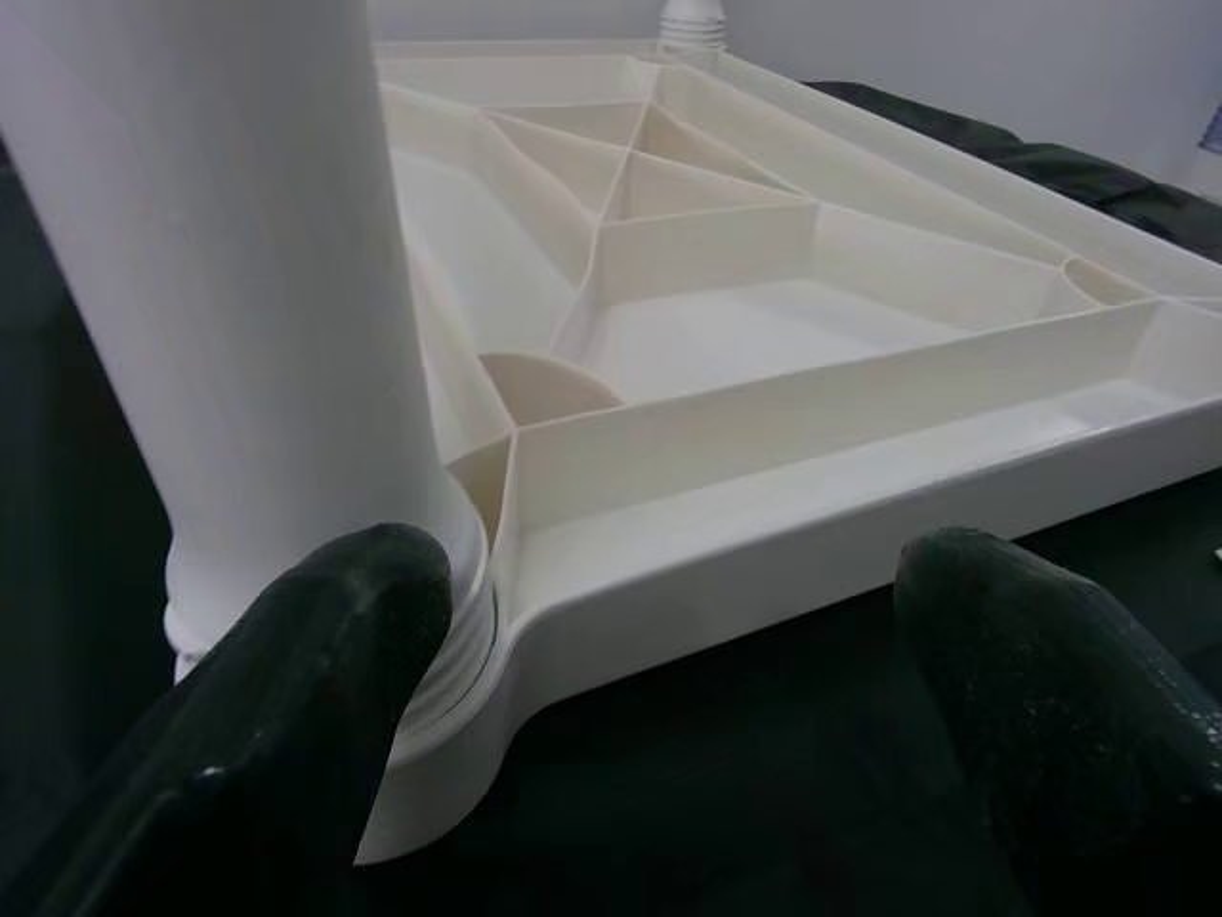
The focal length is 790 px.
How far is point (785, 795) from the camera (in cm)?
15.4
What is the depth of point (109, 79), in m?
0.065
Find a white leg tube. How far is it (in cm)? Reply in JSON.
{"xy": [197, 144], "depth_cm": 6.9}
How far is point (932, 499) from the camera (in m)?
0.160
